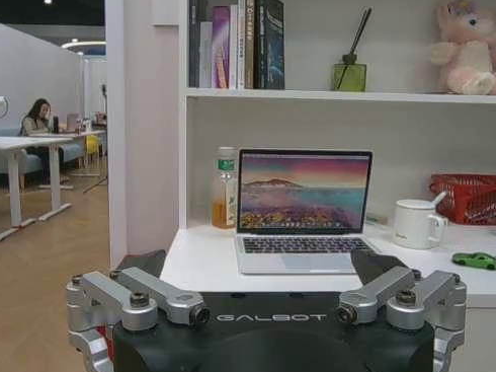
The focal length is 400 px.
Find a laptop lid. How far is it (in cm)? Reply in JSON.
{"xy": [294, 191], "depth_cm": 86.6}
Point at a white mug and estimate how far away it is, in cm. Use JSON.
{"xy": [420, 226], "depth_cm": 83.8}
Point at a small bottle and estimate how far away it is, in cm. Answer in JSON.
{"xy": [224, 182], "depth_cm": 94.7}
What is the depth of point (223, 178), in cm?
94.3
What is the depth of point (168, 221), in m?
1.193
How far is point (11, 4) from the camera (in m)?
4.961
